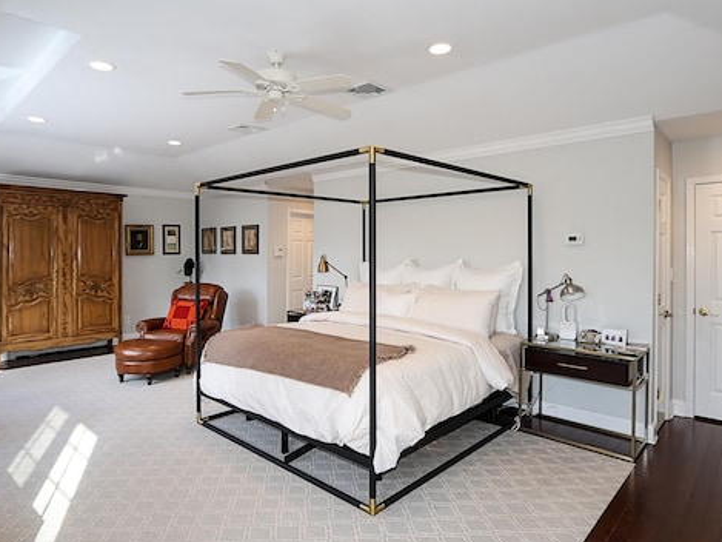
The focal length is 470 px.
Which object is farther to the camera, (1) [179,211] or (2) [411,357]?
(1) [179,211]

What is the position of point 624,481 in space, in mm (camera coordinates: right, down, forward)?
(1702, 1360, 3114)

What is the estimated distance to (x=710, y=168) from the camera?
413 centimetres

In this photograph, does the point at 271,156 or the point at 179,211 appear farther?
the point at 179,211

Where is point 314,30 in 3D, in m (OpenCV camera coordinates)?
(-0.26, -1.33, 2.58)

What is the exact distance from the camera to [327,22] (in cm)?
250

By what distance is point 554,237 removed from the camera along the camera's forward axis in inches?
167

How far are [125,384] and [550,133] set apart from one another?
5036 millimetres

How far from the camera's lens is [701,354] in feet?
14.0

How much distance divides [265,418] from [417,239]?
2656 millimetres

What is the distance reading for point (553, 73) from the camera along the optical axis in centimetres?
318

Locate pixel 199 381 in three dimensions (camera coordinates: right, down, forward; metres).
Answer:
(-1.38, 0.93, 4.00)

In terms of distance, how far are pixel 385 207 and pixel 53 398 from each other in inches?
158

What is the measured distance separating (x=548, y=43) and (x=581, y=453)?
9.31 feet

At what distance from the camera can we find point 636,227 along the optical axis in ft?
12.5

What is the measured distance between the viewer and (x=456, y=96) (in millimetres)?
3616

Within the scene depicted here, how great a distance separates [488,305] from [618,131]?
1743 millimetres

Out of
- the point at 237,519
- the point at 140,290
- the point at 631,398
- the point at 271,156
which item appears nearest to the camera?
the point at 237,519

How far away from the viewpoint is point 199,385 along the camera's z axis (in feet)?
13.1

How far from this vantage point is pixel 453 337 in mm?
3532

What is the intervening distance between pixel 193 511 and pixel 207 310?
336cm

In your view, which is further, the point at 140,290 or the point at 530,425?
the point at 140,290

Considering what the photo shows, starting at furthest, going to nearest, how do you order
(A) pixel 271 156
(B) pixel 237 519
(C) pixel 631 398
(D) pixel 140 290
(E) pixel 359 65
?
(D) pixel 140 290 → (A) pixel 271 156 → (C) pixel 631 398 → (E) pixel 359 65 → (B) pixel 237 519
